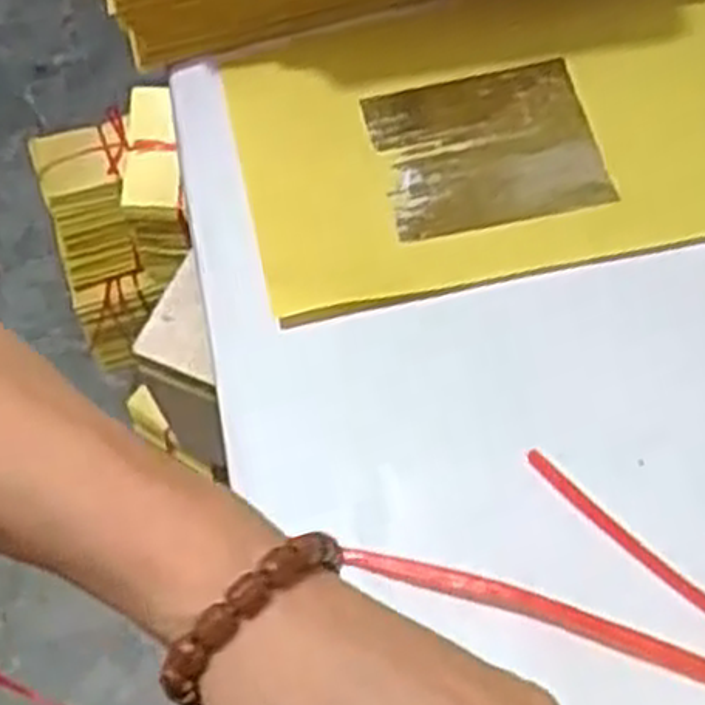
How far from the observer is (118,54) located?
6.143ft

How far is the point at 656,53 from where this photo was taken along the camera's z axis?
568mm

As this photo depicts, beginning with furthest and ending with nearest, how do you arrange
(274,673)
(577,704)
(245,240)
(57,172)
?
1. (57,172)
2. (245,240)
3. (577,704)
4. (274,673)

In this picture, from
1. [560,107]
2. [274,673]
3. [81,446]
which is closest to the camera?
[274,673]

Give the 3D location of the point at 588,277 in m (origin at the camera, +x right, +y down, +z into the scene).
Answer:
(0.105, -0.033, 0.510)

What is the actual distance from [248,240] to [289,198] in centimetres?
4.3

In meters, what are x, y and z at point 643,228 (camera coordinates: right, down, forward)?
(0.131, -0.056, 0.518)

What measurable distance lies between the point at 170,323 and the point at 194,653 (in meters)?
0.539

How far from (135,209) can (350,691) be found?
3.325 feet

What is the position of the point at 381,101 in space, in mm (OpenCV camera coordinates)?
(14, -122, 559)

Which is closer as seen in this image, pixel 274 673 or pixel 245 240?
pixel 274 673

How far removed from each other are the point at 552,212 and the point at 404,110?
92 millimetres

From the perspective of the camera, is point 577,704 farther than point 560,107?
No

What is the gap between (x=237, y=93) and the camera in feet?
1.887

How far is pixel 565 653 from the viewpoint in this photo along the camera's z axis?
427mm

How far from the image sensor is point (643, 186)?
1.729 ft

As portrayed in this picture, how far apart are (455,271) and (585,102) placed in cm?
11.5

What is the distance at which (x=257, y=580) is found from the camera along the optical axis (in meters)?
0.246

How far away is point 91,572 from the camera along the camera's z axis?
265 mm

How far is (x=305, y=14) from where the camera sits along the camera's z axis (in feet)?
1.887

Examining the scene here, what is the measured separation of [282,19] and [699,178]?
21.8cm

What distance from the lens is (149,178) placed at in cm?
120.6

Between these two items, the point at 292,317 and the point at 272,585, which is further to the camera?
the point at 292,317
